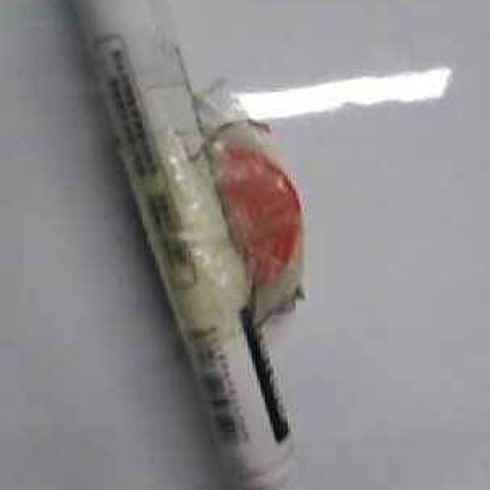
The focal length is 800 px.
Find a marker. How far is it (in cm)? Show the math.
Location: (123, 12)
Edge pixels: (164, 280), (240, 257)
Apparent span = √((240 − 164)² + (280 − 257)²) = 79 px
Real span ≈ 1.5 cm
Depth = focal length × real span / apparent span = 800 × 1.5 / 79 = 15.2 cm
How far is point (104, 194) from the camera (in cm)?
16.6
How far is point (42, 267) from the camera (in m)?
0.17
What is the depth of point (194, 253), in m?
0.15
